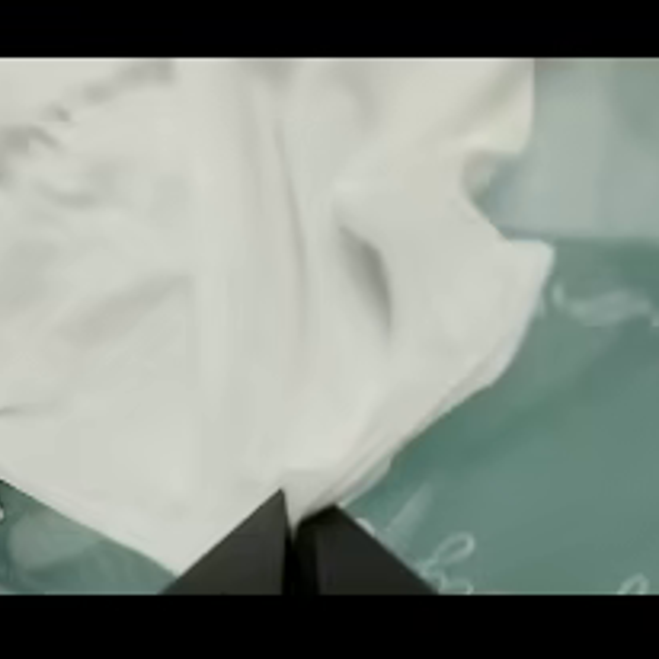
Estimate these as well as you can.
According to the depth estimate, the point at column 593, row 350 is 26 cm from the camera.
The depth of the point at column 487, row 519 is 30 cm.
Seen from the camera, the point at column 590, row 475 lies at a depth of 27 cm.
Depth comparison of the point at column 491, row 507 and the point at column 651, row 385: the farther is the point at column 491, row 507.
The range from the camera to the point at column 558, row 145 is 24 cm.
